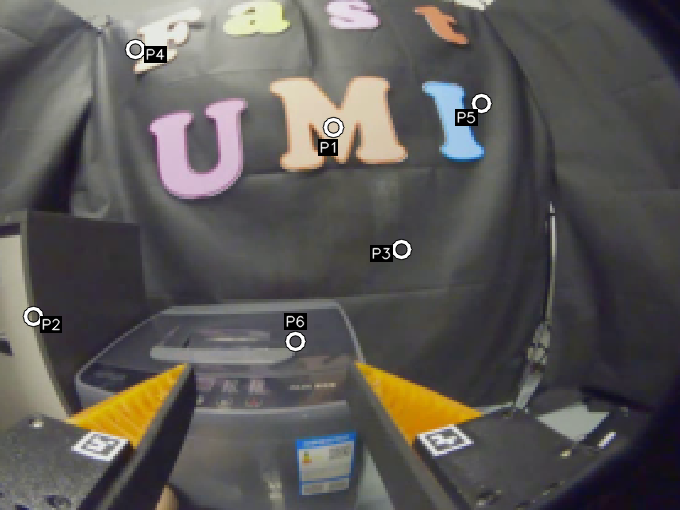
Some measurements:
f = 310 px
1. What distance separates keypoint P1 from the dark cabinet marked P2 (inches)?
28.1 inches
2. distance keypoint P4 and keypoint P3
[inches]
42.2 inches
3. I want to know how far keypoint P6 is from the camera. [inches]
16.4 inches
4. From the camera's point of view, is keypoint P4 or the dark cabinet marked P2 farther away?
keypoint P4
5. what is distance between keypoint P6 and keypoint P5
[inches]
34.1 inches
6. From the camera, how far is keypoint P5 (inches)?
29.1 inches
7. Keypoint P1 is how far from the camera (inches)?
26.4 inches
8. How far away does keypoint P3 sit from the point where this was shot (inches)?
28.4 inches
